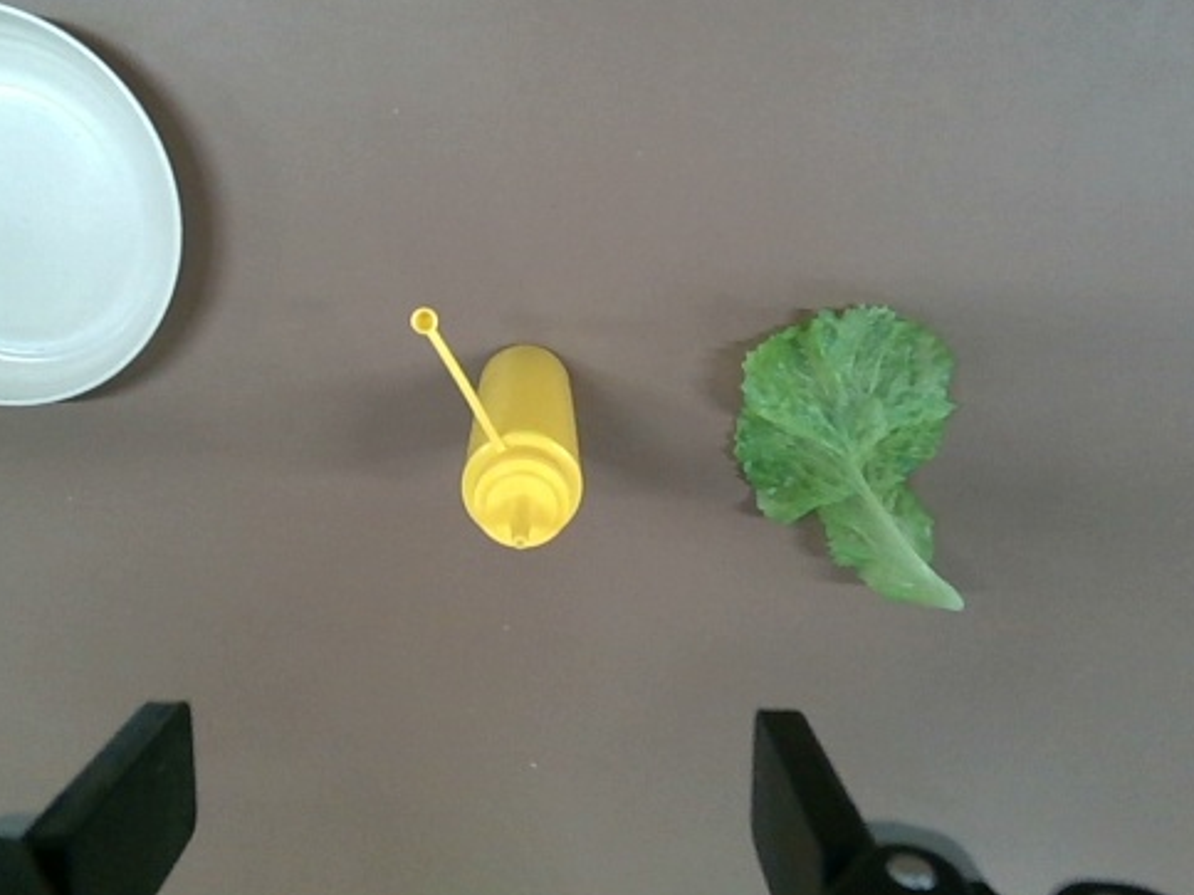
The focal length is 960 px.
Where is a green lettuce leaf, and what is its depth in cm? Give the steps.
Position in the image: (849, 404)
Edge pixels: (838, 313), (851, 567)
Size in the image = √((851 - 838)² + (567 - 313)²) = 254 px
Actual size ≈ 13.8 cm
Depth = focal length · actual size / size in the image = 960 · 13.8 / 254 = 52.2 cm
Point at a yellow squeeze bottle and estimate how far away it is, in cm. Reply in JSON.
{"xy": [525, 470], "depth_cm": 36.5}
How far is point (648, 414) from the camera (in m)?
0.514
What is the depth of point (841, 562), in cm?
51.4
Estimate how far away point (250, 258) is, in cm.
49.4
